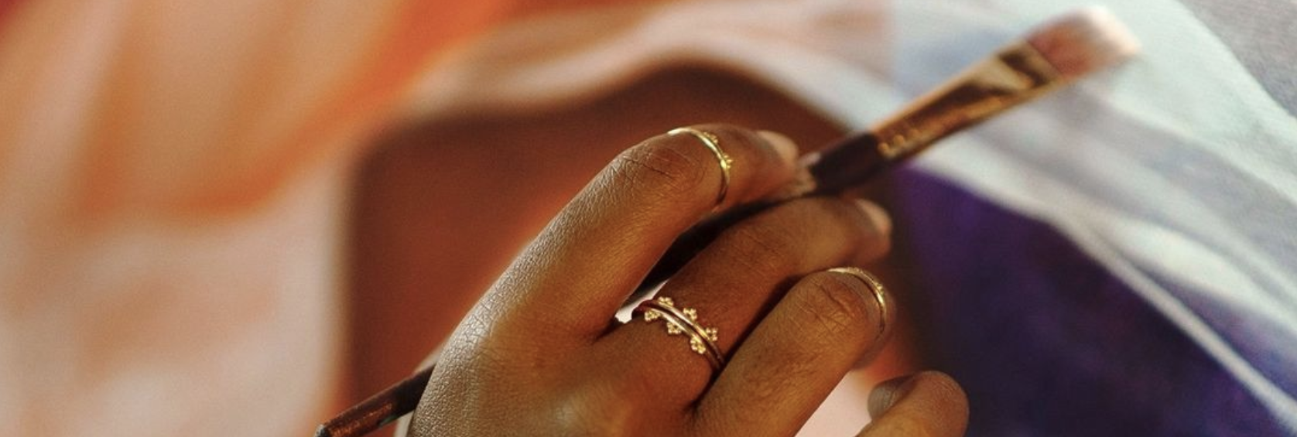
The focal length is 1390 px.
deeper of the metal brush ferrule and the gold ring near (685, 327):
metal brush ferrule
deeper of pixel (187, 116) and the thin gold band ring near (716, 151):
pixel (187, 116)
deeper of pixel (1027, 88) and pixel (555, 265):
pixel (1027, 88)
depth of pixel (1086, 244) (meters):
0.297
